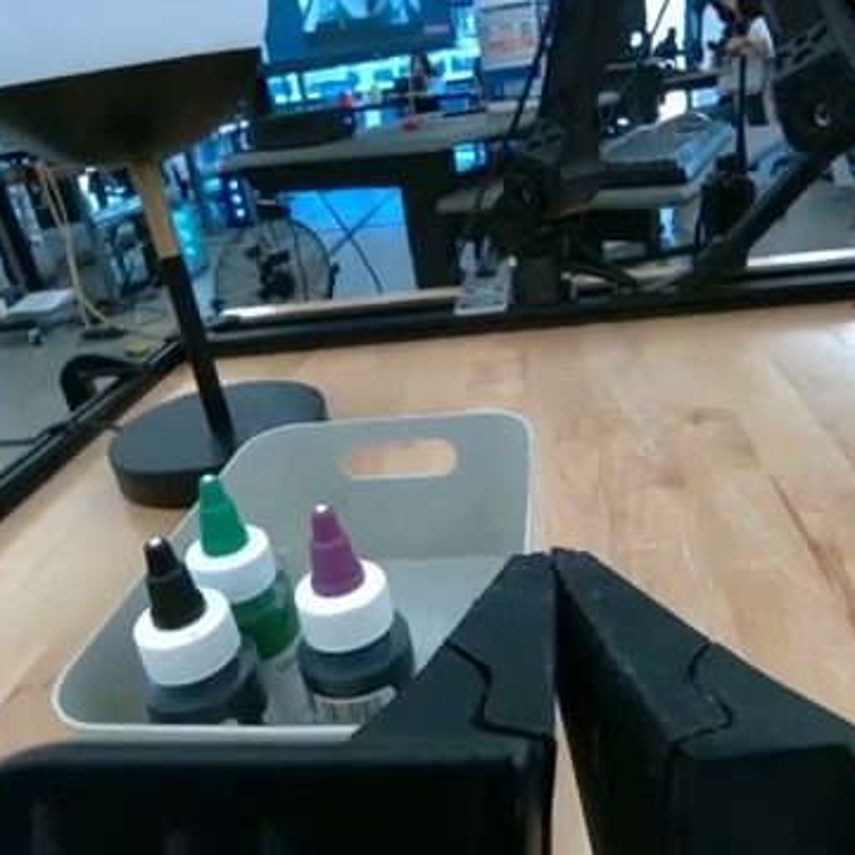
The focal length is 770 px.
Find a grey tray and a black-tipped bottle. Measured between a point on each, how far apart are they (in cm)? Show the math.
Grey tray: at (435, 523), depth: about 39.1 cm
Black-tipped bottle: at (205, 689), depth: about 21.9 cm
Difference in the image plane: about 6.4 cm
Depth difference = 39.1 - 21.9 = 17.2 cm
Distance = sqrt(difference in the image plane^2 + depth difference^2) = sqrt(6.4^2 + 17.2^2) = 18.4 cm
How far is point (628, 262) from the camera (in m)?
0.799
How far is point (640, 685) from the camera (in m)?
0.067
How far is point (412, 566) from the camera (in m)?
0.398
